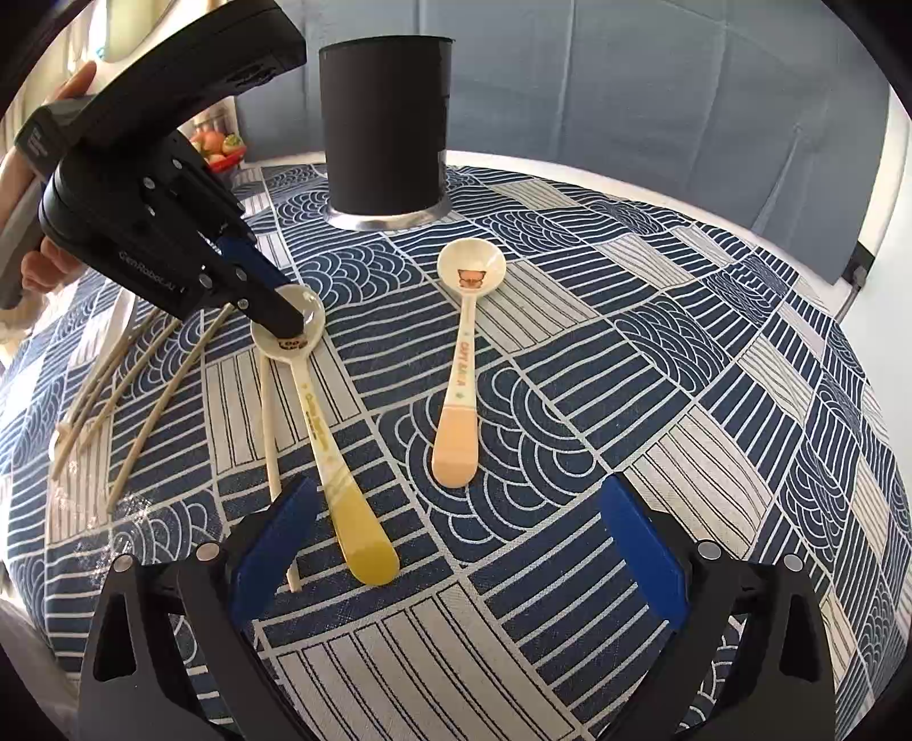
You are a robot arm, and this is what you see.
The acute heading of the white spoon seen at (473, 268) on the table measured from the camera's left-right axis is 89 degrees.
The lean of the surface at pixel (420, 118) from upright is 1 degree.
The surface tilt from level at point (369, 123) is 89 degrees.
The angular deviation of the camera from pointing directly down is 42 degrees.
